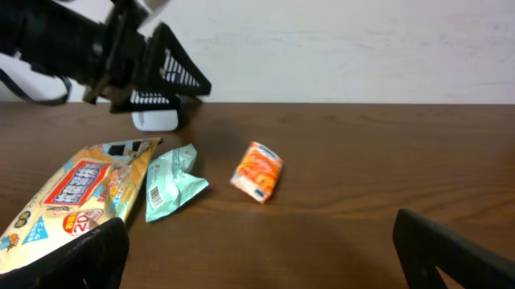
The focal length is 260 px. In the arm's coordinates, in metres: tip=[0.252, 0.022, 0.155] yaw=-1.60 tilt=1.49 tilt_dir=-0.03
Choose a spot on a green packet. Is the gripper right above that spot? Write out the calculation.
Green packet: pixel (174, 185)
Spot straight below the gripper: below the picture
Gap right in the picture ≈ -0.101 m
Gap up in the picture ≈ 0.181 m
Picture right, in the arm's axes = (cos(yaw), sin(yaw)) = (cos(-1.60), sin(-1.60)) = (-0.029, -1.000)
Picture up, in the arm's axes = (-sin(yaw), cos(yaw)) = (1.000, -0.029)
Move = gap right × picture right + gap up × picture up = -0.101 × (-0.029, -1.000) + 0.181 × (1.000, -0.029) = (0.184, 0.096) m
Goal = tip + move = (0.252, 0.022) + (0.184, 0.096) = (0.436, 0.118) m
Length of the move = √(0.184² + 0.096²) = 0.208 m
Lined up (within 0.02 m)? 0.208 ≥ 0.02, so no
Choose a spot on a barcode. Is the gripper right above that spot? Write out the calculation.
Barcode: pixel (156, 200)
Spot straight below the gripper: below the picture
Gap right in the picture ≈ -0.122 m
Gap up in the picture ≈ 0.171 m
Picture right, in the arm's axes = (cos(yaw), sin(yaw)) = (cos(-1.60), sin(-1.60)) = (-0.029, -1.000)
Picture up, in the arm's axes = (-sin(yaw), cos(yaw)) = (1.000, -0.029)
Move = gap right × picture right + gap up × picture up = -0.122 × (-0.029, -1.000) + 0.171 × (1.000, -0.029) = (0.175, 0.117) m
Goal = tip + move = (0.252, 0.022) + (0.175, 0.117) = (0.427, 0.139) m
Length of the move = √(0.175² + 0.117²) = 0.211 m
Lined up (within 0.02 m)? 0.211 ≥ 0.02, so no
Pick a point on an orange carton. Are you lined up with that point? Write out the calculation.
Orange carton: pixel (254, 177)
Spot straight below the gripper: below the picture
Gap right in the picture ≈ -0.005 m
Gap up in the picture ≈ 0.201 m
Picture right, in the arm's axes = (cos(yaw), sin(yaw)) = (cos(-1.60), sin(-1.60)) = (-0.029, -1.000)
Picture up, in the arm's axes = (-sin(yaw), cos(yaw)) = (1.000, -0.029)
Move = gap right × picture right + gap up × picture up = -0.005 × (-0.029, -1.000) + 0.201 × (1.000, -0.029) = (0.201, -0.001) m
Goal = tip + move = (0.252, 0.022) + (0.201, -0.001) = (0.453, 0.021) m
Length of the move = √(0.201² + (-0.001)²) = 0.201 m
Lined up (within 0.02 m)? 0.201 ≥ 0.02, so no
